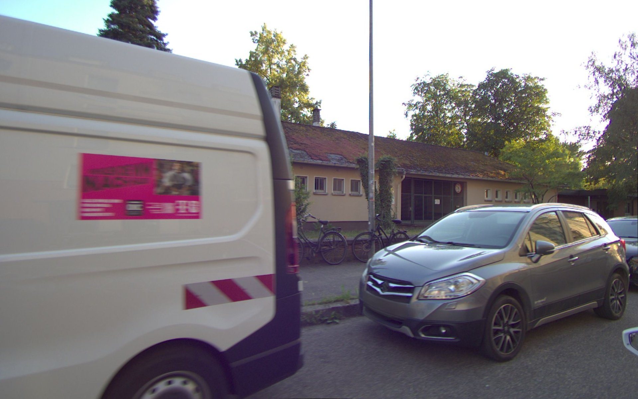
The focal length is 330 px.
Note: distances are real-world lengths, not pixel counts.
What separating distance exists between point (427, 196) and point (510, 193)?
628 cm

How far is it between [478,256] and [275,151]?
2.40m

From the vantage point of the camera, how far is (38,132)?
5.34 feet

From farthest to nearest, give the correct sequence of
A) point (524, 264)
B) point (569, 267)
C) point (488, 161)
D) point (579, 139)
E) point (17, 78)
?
1. point (488, 161)
2. point (579, 139)
3. point (569, 267)
4. point (524, 264)
5. point (17, 78)

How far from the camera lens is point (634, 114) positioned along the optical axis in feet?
65.8

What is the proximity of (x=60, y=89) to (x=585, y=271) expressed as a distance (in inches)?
219

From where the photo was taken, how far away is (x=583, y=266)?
4142 mm

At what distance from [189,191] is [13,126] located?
84 cm

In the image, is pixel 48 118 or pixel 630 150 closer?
pixel 48 118

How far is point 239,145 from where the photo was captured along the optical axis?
2171mm

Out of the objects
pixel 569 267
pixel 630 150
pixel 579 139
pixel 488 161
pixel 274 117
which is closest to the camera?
pixel 274 117

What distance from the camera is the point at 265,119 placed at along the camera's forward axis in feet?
7.47

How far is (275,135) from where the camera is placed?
7.38ft

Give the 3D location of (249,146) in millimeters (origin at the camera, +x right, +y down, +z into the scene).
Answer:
(-482, -359, 2191)

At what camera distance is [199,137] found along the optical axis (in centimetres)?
203

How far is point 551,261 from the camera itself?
3.73m

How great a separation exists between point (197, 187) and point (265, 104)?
27.6 inches

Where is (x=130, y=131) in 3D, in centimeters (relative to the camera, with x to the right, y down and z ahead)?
(-108, -38, 185)

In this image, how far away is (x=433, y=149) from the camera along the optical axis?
25279mm

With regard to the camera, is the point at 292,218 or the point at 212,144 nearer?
the point at 212,144

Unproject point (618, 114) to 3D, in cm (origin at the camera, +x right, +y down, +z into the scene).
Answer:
(1921, -542, 2114)

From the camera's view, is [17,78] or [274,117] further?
[274,117]

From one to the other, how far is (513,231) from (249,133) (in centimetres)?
318
